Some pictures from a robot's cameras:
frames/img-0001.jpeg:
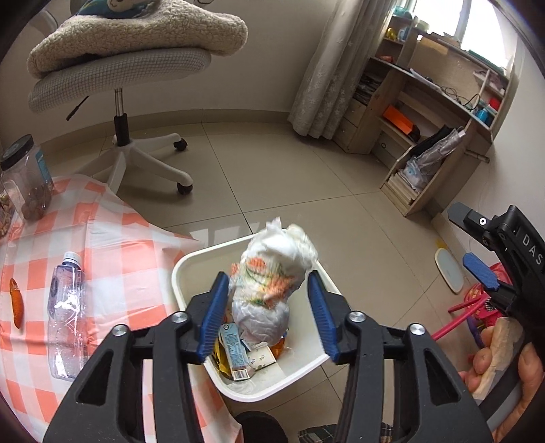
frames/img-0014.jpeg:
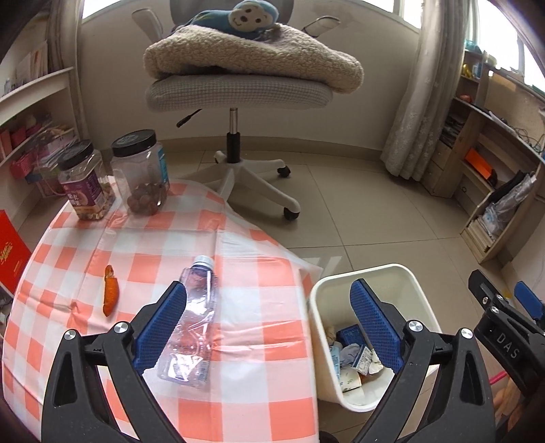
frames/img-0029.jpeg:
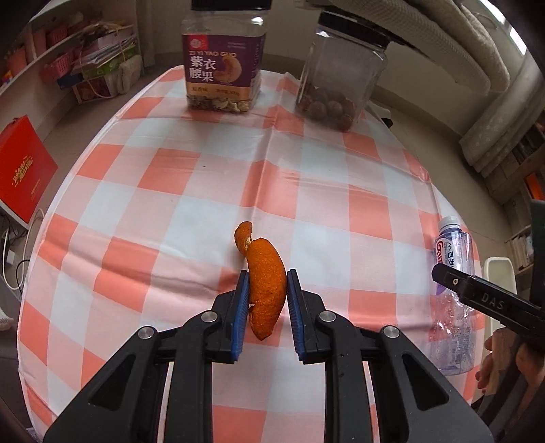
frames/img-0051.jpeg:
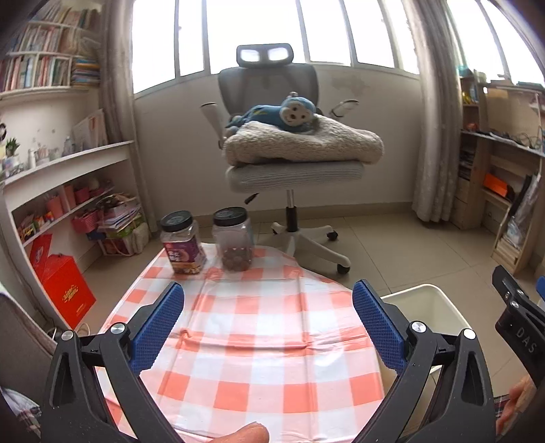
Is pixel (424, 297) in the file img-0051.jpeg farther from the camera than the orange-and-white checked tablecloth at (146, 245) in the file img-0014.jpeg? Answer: yes
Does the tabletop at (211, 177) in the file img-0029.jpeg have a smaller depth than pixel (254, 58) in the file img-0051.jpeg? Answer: yes
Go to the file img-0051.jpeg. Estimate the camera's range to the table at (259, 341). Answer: approx. 36.4 centimetres
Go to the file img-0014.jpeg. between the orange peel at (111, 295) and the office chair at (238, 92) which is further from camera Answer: the office chair
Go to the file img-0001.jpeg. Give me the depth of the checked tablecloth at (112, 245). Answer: approx. 26.2 centimetres
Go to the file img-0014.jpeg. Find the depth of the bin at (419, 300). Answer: approx. 29.9 centimetres
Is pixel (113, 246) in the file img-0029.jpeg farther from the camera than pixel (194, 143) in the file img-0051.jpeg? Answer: no
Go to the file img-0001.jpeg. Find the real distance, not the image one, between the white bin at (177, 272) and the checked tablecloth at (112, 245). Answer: approx. 12.1 centimetres
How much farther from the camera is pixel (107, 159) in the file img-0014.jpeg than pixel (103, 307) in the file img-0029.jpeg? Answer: 94.2 centimetres
